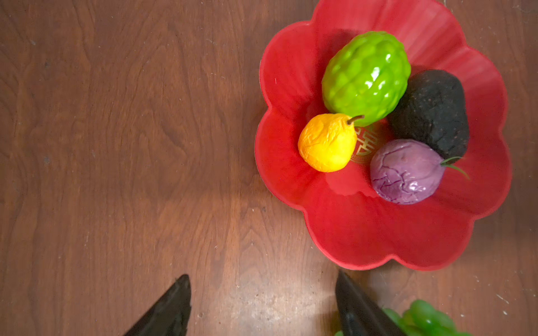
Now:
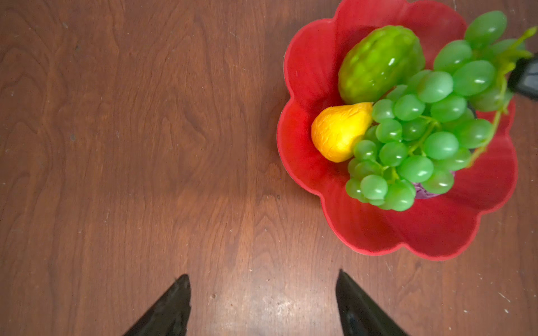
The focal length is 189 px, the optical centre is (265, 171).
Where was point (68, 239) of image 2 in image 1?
[48, 265]
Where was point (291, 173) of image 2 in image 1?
[271, 188]
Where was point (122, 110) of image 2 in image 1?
[96, 128]
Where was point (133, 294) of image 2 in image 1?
[117, 317]
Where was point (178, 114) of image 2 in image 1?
[155, 129]
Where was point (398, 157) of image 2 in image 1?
moved
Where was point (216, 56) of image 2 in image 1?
[193, 65]
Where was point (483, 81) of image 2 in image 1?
moved
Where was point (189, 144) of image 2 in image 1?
[169, 160]
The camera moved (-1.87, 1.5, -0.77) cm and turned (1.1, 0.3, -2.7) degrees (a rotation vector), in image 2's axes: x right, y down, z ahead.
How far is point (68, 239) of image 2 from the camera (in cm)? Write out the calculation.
In image 1: (48, 265)
Lens distortion: small, but non-square pixels can throw off triangulation
Estimated depth ≈ 18.1 cm
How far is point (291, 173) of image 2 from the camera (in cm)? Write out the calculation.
In image 1: (271, 188)
Lens distortion: small
Corrected for the turn = (271, 188) rotated by (-1.1, -0.3, 2.7) degrees = (269, 192)
Disparity in x = 269 - 291 = -22 px
Pixels from centre = 269 - 265 = 4 px
Depth = (focal length × move right - pixels from centre × move ahead) / disparity = (189 × (-1.87) - 4 × (-0.77)) / (-22) = (-353.43 - (-3.08)) / (-22) = -350.35 / (-22) = 15.9 cm
